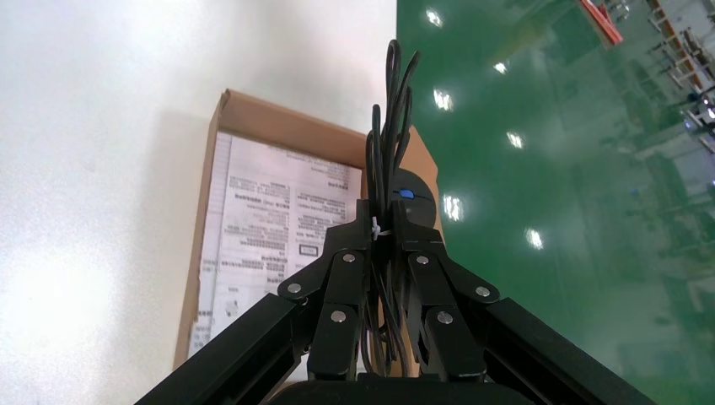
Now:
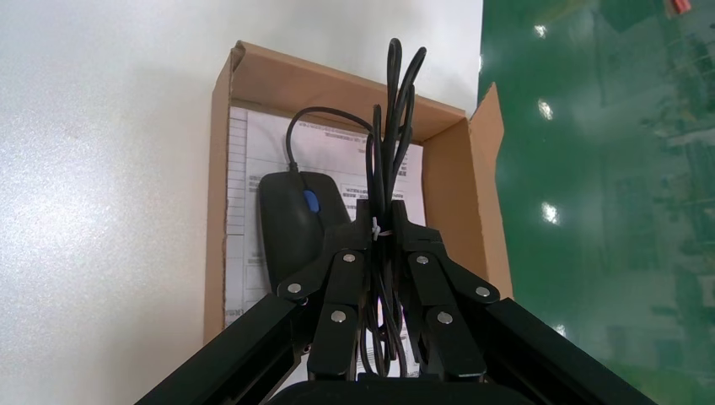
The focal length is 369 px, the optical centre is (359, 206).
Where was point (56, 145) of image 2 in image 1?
[80, 179]
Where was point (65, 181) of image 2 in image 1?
[86, 202]
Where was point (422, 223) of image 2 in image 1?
hidden
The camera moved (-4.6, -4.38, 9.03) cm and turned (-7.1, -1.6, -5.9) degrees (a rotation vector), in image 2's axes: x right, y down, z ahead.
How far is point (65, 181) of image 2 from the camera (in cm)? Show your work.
Same point in image 1: (86, 202)
Lens distortion: small
Without the rotation = (86, 202) rotated by (7.1, 1.6, 5.9) degrees = (102, 129)
Parallax in y = 129 - 181 = -52 px
Pixels from centre = 129 - 206 = -77 px
Depth = (focal length × move down - pixels from centre × move ahead) / parallax = (369 × (-4.38) - (-77) × 9.03) / (-52) = (-1616.22 - (-695.31)) / (-52) = -920.91 / (-52) = 17.7 cm
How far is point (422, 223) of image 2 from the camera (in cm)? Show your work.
Same point in image 1: hidden, so can't triangulate
Depth by eye ≈ 28.1 cm
